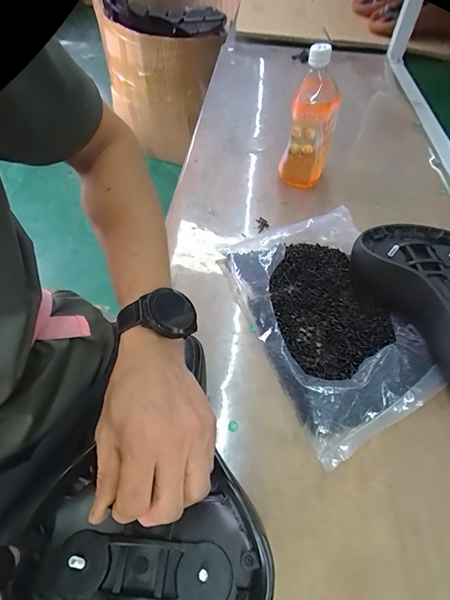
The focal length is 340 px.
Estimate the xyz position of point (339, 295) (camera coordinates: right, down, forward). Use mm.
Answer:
(157, -6, 461)

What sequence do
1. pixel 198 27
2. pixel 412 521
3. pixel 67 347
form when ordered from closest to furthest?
pixel 412 521 < pixel 67 347 < pixel 198 27

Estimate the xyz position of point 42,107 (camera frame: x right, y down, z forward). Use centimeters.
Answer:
(-15.2, -16.0, 28.1)

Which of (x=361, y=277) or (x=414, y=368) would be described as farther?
(x=361, y=277)

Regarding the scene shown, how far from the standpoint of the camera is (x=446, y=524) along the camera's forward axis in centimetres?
31.1

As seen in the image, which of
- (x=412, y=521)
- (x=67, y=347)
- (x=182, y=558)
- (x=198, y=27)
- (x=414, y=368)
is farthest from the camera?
(x=198, y=27)

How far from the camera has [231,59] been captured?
97.1cm

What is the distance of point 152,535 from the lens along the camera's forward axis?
25.7 cm

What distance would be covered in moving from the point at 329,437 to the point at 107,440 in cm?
21.3

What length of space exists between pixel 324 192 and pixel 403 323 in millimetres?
276

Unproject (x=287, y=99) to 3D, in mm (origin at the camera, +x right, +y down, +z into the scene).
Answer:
(185, -594, 999)

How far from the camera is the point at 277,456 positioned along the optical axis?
34.1 cm

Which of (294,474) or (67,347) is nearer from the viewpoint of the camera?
(294,474)

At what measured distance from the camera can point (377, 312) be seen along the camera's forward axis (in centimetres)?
44.7

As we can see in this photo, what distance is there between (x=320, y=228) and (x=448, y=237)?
6.79 inches

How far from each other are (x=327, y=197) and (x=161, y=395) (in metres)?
0.469

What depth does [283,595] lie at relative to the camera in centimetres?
27.6

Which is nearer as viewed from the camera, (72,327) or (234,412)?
(234,412)

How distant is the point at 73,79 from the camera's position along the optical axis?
0.289 meters

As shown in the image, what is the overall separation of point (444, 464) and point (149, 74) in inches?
64.22

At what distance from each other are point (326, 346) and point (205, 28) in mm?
1427

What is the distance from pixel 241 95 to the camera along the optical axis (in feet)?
3.125

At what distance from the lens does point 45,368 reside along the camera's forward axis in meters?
0.399
